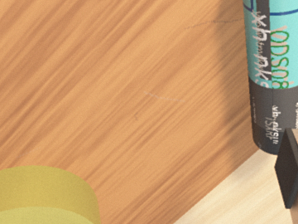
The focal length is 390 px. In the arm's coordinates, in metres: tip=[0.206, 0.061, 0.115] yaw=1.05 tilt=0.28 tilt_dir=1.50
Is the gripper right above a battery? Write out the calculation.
Battery: at (278, 42)
Going straight down, the gripper lands at: (110, 86)
Gap right in the image ≈ 0.049 m
Gap up in the image ≈ 0.021 m
Image right, in the arm's axes = (cos(yaw), sin(yaw)) = (cos(1.05), sin(1.05)) = (0.498, 0.867)
Image up, in the arm's axes = (-sin(yaw), cos(yaw)) = (-0.867, 0.498)
Move = gap right · image right + gap up · image up = 0.049 · (0.498, 0.867) + 0.021 · (-0.867, 0.498) = (0.006, 0.053) m
Goal = tip + move = (0.206, 0.061) + (0.006, 0.053) = (0.212, 0.114) m
Length of the move = √(0.006² + 0.053²) = 0.053 m
Lined up (within 0.02 m)? 0.053 ≥ 0.02, so no
